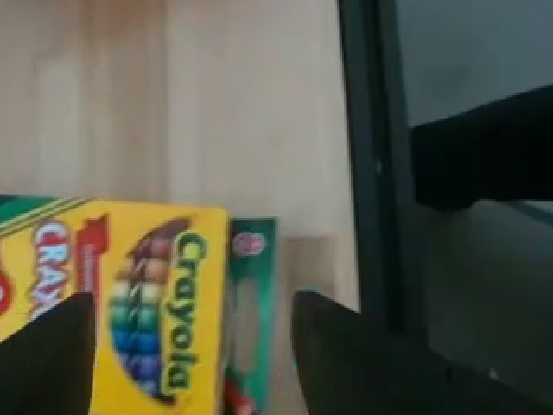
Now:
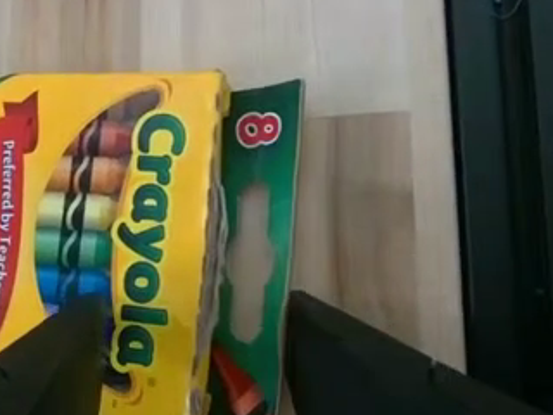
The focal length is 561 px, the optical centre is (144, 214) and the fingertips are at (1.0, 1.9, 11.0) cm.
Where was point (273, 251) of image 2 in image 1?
[260, 322]
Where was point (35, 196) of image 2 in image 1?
[108, 282]
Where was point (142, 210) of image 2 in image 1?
[180, 293]
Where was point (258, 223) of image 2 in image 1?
[250, 302]
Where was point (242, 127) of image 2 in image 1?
[239, 241]
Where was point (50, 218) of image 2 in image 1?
[119, 297]
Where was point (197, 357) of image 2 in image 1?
[217, 385]
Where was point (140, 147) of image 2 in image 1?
[178, 254]
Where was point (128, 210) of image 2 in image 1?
[171, 293]
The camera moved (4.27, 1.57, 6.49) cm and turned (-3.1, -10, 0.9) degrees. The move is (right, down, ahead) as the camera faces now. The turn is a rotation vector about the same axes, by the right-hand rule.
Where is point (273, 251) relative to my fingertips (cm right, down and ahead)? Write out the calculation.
Match in image 1: (260, 322)
Lens distortion: small
Without the rotation = (260, 322) rotated by (3.1, 10, -0.9) degrees = (367, 293)
Parallax in x = 367 - 273 = 94 px
Pixels from centre = 367 - 144 = 223 px
Depth = (focal length · move right - pixels from centre · move ahead) / parallax = (561 · 4.27 - 223 · 6.49) / 94 = (2395.47 - 1447.27) / 94 = 948.2 / 94 = 10.1 cm
Right of the camera = (x - centre x) · depth / focal length = (273 - 144) · 10.1 / 561 = 2.3 cm
Down from the camera = (y - centre y) · depth / focal length = (251 - 214) · 10.1 / 561 = 0.7 cm
Offset = (right, down, depth) - fingertips = (2.3, 0.7, 10.1) - (1.0, 1.9, 11.0) = (1.3, -1.2, -0.9) cm
Between the fingers? maybe
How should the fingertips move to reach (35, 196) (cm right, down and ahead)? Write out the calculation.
Match in image 1: (108, 282)
Lens distortion: small
Without the rotation = (108, 282) rotated by (3.1, 10, -0.9) degrees = (207, 251)
Parallax in x = 207 - 35 = 172 px
Pixels from centre = 207 - 144 = 63 px
Depth = (focal length · move right - pixels from centre · move ahead) / parallax = (561 · 4.27 - 63 · 6.49) / 172 = (2395.47 - 408.87) / 172 = 1986.6 / 172 = 11.5 cm
Right of the camera = (x - centre x) · depth / focal length = (35 - 144) · 11.5 / 561 = -2.2 cm
Down from the camera = (y - centre y) · depth / focal length = (196 - 214) · 11.5 / 561 = -0.4 cm
Offset = (right, down, depth) - fingertips = (-2.2, -0.4, 11.5) - (1.0, 1.9, 11.0) = (-3.2, -2.3, 0.5) cm
Between the fingers? no
